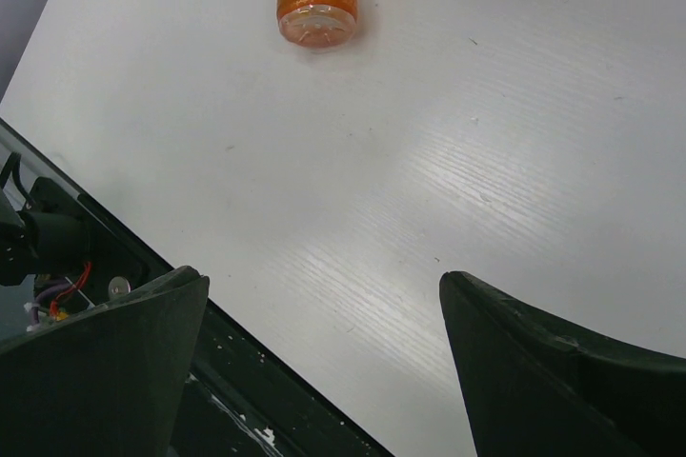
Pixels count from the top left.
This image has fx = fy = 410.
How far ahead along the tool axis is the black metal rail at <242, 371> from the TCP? About 5.3 centimetres, forward only.
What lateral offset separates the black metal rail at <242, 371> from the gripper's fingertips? Best guess: 7.4 centimetres left.
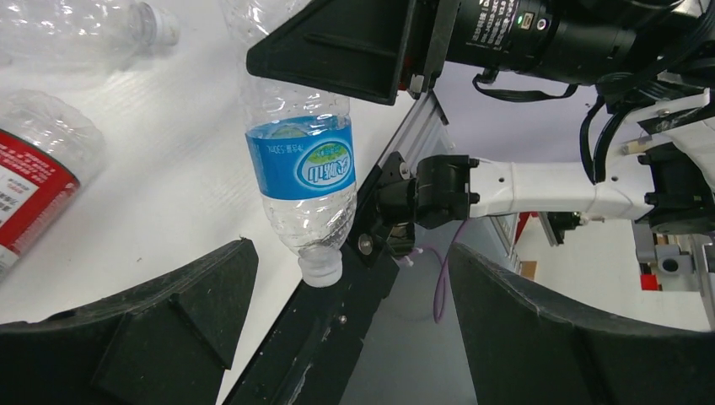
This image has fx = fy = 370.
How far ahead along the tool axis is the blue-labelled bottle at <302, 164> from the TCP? About 6.3 centimetres, forward only.
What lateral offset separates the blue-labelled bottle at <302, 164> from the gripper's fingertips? Best guess: 2.9 centimetres left.
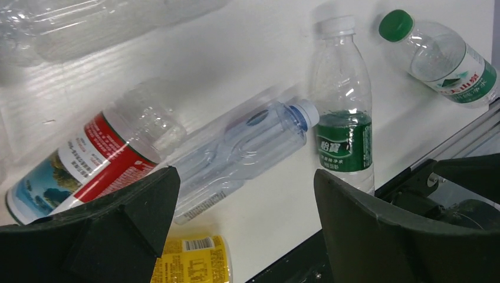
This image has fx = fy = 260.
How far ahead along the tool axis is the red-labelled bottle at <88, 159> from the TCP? About 2.3 centimetres, forward only.
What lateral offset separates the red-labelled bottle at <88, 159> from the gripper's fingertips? Best guess: 11.3 centimetres left.
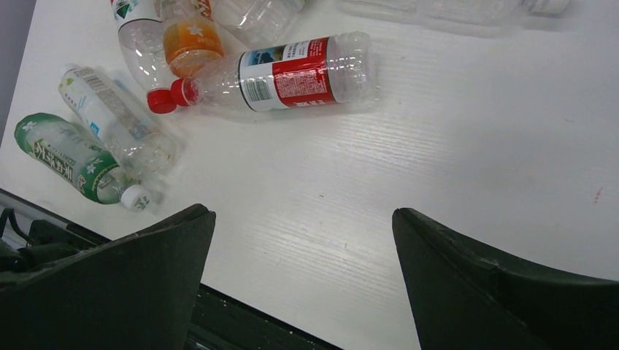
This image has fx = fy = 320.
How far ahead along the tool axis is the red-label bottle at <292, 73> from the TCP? About 17.5 centimetres, forward only.
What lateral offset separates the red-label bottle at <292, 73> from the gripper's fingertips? Best guess: 1.2 centimetres left.
